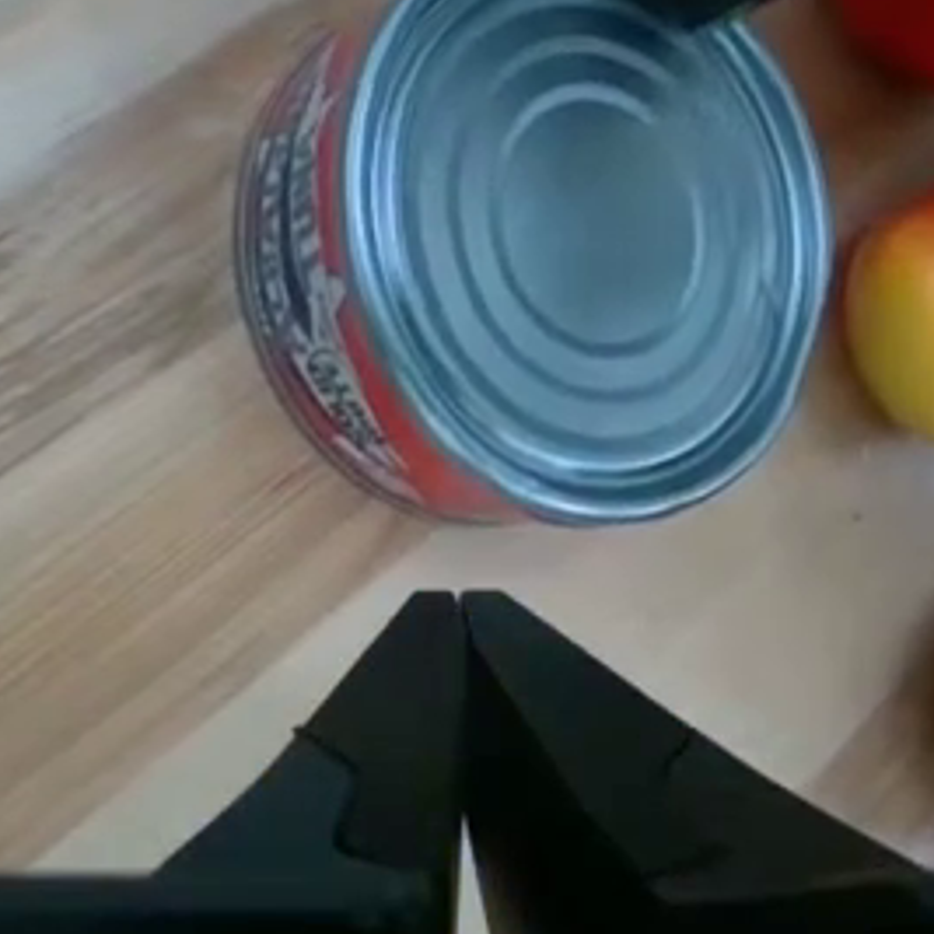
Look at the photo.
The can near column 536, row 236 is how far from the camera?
It's 146 millimeters away.
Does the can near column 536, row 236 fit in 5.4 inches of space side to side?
yes
